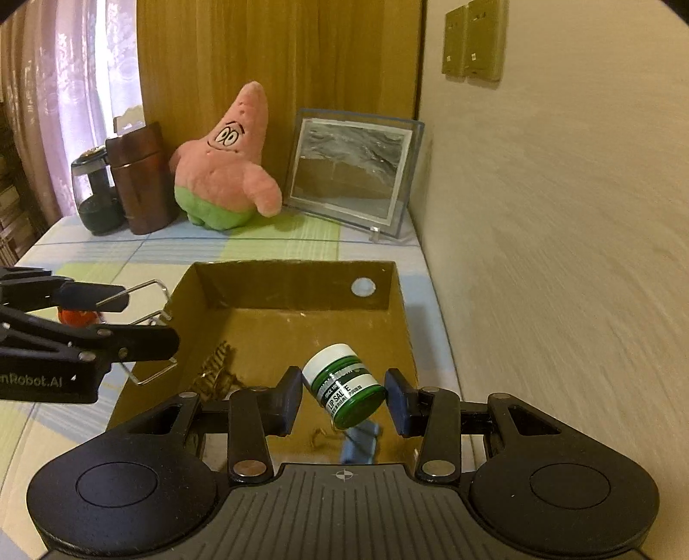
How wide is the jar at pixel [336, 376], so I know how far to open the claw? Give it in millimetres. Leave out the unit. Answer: 24
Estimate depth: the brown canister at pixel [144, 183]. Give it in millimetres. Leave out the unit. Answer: 456
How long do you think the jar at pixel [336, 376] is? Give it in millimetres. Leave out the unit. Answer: 35
